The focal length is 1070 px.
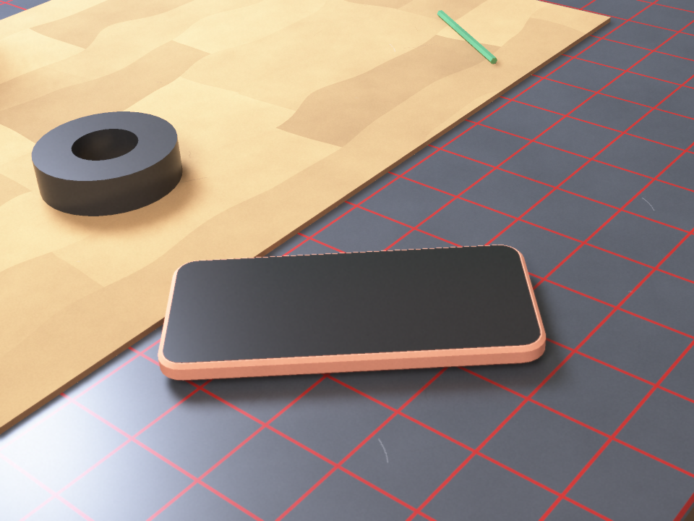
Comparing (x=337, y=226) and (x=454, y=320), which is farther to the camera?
(x=337, y=226)

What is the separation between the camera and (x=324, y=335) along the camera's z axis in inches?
15.94

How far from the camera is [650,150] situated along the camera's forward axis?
0.53 m

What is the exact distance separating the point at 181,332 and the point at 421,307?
0.305 feet

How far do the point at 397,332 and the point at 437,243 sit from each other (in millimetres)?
79

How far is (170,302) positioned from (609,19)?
14.62 inches

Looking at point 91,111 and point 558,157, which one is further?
point 91,111

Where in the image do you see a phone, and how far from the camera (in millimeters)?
[350,313], 415 millimeters

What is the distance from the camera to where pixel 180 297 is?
0.43 metres

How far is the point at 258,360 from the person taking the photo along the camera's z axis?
0.40m

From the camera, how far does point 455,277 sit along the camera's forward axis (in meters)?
0.43

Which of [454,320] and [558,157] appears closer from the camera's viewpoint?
[454,320]

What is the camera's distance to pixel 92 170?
1.628ft

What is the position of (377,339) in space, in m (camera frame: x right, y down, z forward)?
(0.011, 0.030, 0.401)

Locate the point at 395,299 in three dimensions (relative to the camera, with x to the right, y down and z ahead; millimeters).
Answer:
(19, 15, 421)

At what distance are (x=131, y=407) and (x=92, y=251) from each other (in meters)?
0.11

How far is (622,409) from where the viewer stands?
1.248 ft

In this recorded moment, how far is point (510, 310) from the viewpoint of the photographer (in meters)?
0.41
